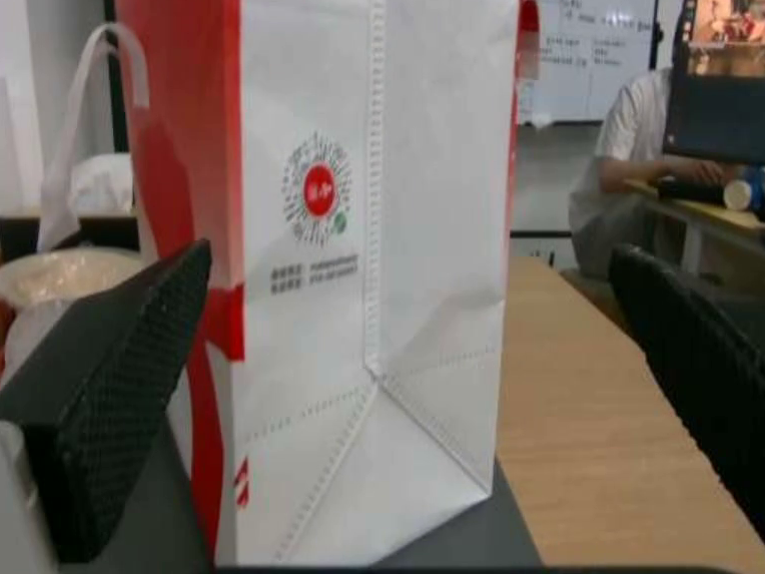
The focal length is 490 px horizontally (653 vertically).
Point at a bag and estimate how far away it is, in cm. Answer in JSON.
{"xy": [323, 130], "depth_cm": 24.7}
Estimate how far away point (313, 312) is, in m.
0.257
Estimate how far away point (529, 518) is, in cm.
34.1
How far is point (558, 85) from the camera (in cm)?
268.8
